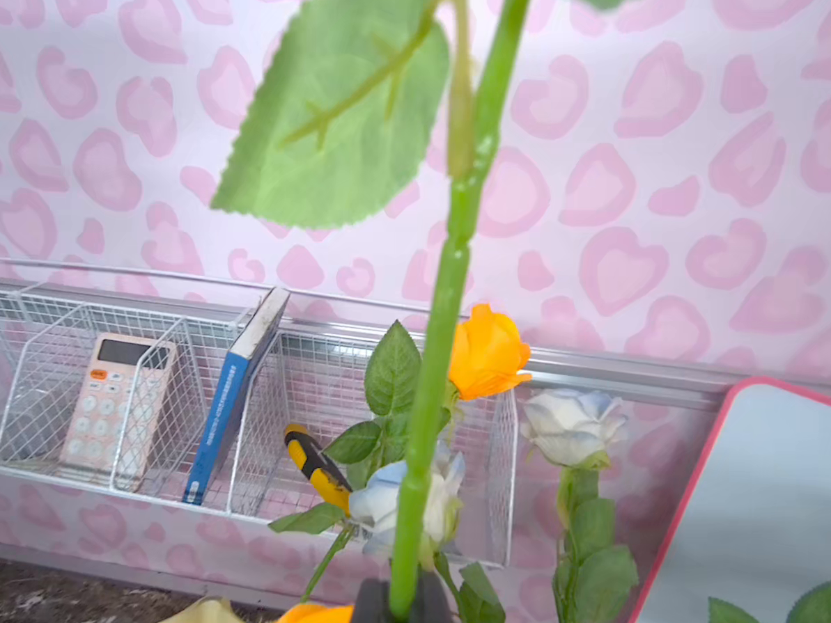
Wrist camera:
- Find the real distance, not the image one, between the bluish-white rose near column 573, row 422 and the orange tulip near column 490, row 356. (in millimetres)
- Taking depth into account, the bluish-white rose near column 573, row 422 and the orange tulip near column 490, row 356 are 74 mm apart.
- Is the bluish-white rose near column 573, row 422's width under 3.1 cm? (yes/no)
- no
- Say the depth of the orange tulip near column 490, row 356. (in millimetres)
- The range from the camera to the orange tulip near column 490, row 356 is 312 mm.
